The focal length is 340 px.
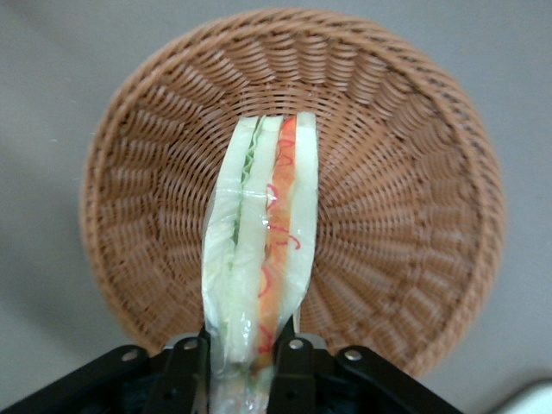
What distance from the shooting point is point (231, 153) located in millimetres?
179

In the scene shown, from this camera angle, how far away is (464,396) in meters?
0.31

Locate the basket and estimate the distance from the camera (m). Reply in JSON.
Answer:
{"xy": [405, 216], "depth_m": 0.261}

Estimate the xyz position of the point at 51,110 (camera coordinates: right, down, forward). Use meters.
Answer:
(-0.191, -0.085, 0.279)

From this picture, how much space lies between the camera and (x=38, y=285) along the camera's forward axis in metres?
0.32

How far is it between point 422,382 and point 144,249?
281mm

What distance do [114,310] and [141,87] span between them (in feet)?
0.55

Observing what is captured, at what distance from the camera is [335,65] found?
221 millimetres

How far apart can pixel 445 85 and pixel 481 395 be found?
28.7 centimetres

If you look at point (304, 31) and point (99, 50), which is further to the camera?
point (99, 50)

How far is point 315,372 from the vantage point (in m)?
0.10

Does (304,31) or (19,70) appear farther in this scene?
(19,70)

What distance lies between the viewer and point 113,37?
0.859 ft

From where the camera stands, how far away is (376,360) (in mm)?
106

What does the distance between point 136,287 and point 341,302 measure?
0.17 m

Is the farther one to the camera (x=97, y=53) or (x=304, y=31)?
(x=97, y=53)

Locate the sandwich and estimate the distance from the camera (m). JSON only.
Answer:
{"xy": [263, 250], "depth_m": 0.145}

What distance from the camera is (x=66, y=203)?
29.8 cm

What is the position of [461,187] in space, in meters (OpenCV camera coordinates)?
(0.122, -0.016, 0.221)
